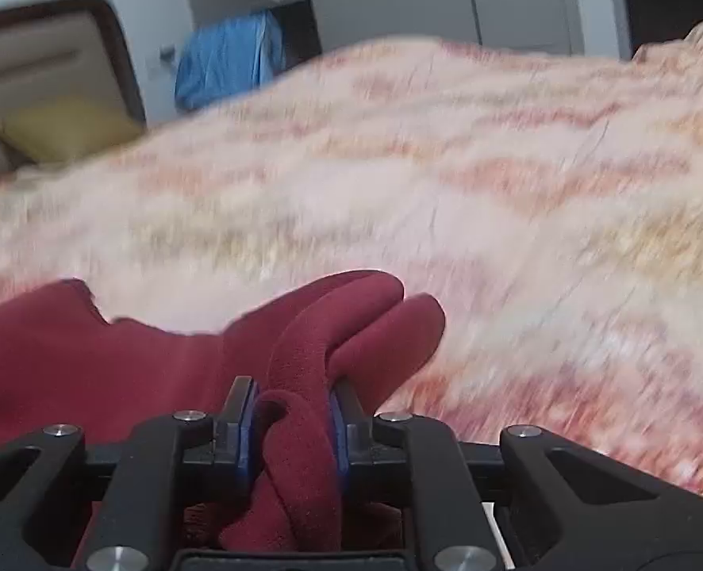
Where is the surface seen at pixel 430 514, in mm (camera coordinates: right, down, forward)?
(10, 29, 70)

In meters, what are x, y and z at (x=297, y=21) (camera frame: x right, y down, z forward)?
(-0.276, -1.425, 2.980)

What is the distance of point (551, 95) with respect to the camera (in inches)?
38.51

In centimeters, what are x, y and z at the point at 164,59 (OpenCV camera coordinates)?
(-86.1, -105.1, 252.6)

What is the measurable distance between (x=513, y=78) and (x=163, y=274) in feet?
3.099

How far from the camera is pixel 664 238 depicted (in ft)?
1.336

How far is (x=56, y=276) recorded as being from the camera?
23.08 inches

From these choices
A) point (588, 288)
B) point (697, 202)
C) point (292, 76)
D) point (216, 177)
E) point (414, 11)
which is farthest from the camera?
point (414, 11)

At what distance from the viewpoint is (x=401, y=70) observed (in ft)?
4.545

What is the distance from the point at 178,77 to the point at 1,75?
1.132 metres

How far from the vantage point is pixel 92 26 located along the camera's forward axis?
189.0 centimetres

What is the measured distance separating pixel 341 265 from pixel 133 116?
187.1cm

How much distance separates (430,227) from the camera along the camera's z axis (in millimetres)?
533

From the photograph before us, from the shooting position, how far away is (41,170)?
149.5 centimetres

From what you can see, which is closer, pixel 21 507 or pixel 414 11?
pixel 21 507

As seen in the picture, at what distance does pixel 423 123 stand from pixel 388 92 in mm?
370

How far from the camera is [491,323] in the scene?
37.2 cm

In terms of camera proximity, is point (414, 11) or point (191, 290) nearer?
point (191, 290)

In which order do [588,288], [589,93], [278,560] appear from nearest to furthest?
[278,560] < [588,288] < [589,93]

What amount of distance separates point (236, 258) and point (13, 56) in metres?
1.610

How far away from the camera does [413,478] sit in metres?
0.081

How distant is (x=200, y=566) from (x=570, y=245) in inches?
16.71
